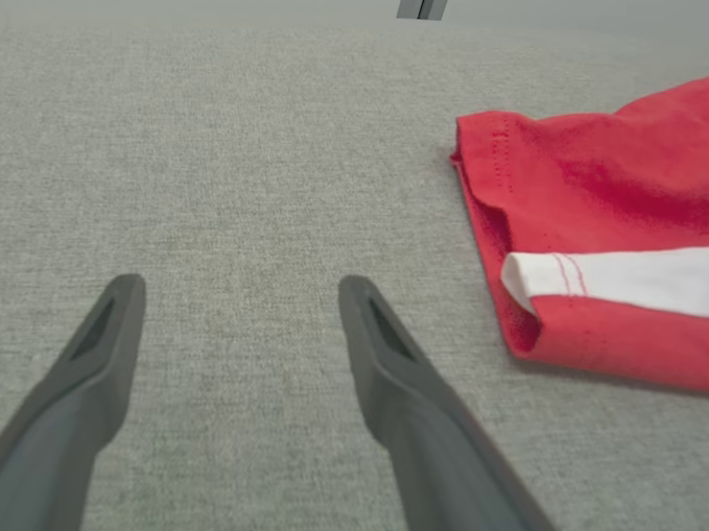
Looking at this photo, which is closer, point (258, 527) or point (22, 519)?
point (22, 519)

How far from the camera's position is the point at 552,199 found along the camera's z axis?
0.205 m

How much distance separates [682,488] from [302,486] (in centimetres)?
9.8

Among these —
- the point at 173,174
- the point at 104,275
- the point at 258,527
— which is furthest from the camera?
the point at 173,174

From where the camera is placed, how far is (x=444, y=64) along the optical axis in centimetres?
29.0

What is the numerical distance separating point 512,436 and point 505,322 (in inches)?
1.38

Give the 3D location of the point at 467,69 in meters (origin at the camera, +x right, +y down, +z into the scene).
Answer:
(0.059, -0.106, 0.288)

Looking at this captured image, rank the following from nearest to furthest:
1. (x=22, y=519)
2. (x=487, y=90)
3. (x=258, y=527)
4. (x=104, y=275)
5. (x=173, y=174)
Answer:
(x=22, y=519)
(x=258, y=527)
(x=104, y=275)
(x=173, y=174)
(x=487, y=90)

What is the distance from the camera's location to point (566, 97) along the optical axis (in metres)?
0.282

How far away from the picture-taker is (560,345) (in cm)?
15.0

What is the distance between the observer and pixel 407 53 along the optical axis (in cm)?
29.4

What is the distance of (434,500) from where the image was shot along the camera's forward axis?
0.216ft

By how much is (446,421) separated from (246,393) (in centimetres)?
7.4

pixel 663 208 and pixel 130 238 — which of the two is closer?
pixel 130 238

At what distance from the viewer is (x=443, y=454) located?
69 mm

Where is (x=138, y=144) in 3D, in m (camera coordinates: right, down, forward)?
(-0.086, -0.049, 0.193)

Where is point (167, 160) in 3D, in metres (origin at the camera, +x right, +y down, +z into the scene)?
(-0.072, -0.041, 0.189)

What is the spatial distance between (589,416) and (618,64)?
25.5cm

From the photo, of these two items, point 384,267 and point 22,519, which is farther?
point 384,267

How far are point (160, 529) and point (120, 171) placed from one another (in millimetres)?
127

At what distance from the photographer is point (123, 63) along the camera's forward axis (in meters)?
0.240

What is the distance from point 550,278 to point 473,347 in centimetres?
2.9

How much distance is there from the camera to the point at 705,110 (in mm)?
226
